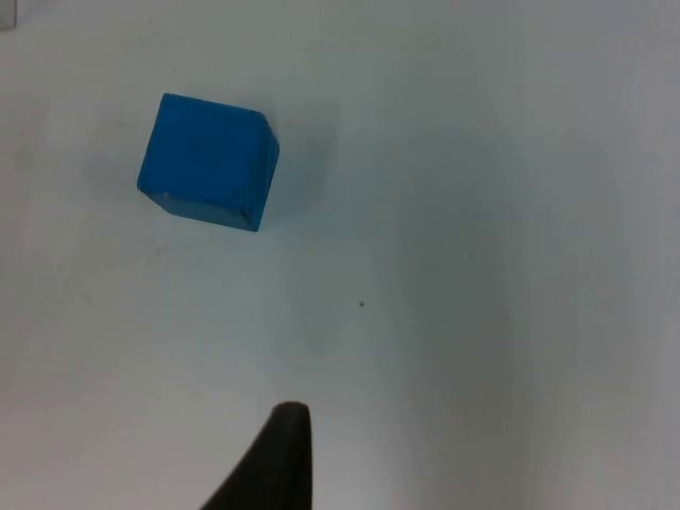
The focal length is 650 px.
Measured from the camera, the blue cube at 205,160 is 30cm away.
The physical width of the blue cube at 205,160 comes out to 7cm.
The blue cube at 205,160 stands 5cm high.
